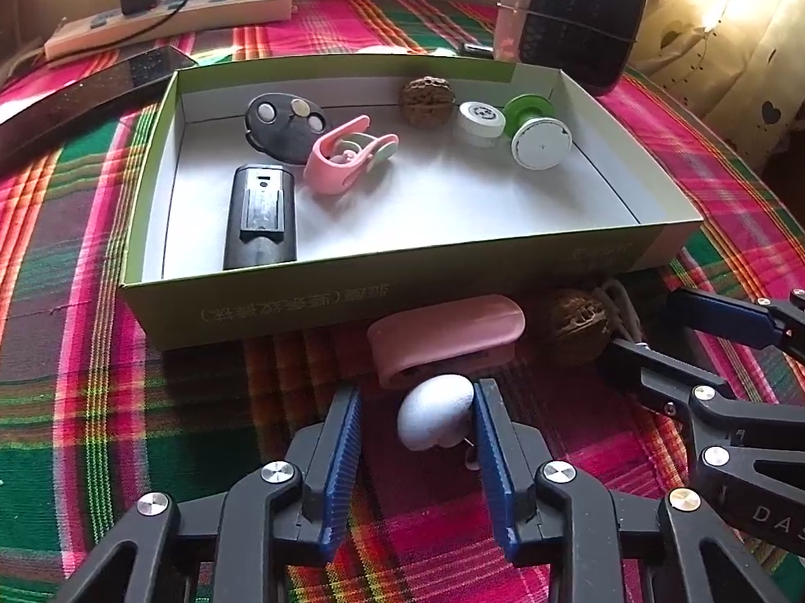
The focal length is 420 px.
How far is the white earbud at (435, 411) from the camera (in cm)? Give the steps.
Actual span: about 2.0 cm
Edge pixels: (435, 376), (435, 445)
Span in pixels = 445 - 376 = 69 px
Depth = focal length * actual span / span in pixels = 420 * 2.0 / 69 = 12.2 cm
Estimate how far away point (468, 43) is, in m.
0.36
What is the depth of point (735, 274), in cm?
21.5
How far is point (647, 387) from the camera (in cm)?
12.5
